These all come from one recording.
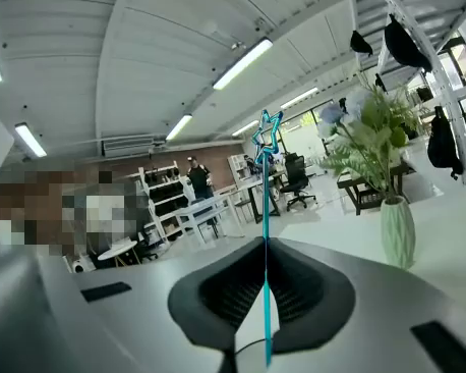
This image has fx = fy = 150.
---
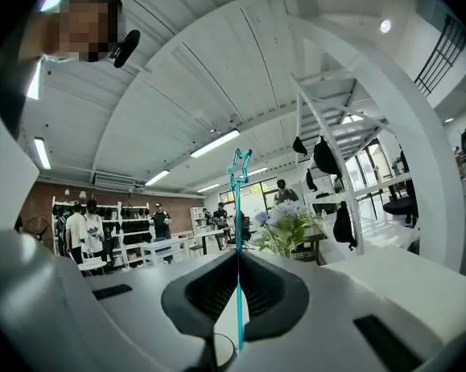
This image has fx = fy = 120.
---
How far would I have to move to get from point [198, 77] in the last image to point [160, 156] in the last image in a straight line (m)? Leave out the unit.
2.53
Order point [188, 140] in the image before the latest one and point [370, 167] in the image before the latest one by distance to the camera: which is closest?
point [370, 167] in the image before the latest one
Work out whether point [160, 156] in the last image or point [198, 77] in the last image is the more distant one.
point [160, 156] in the last image
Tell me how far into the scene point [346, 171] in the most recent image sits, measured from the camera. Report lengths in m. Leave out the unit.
0.53
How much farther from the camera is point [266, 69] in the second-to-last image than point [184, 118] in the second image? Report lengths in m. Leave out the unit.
0.65
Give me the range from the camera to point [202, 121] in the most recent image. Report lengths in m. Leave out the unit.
2.44
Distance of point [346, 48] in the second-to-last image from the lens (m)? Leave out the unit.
2.20
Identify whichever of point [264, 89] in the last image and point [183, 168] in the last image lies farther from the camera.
point [183, 168] in the last image
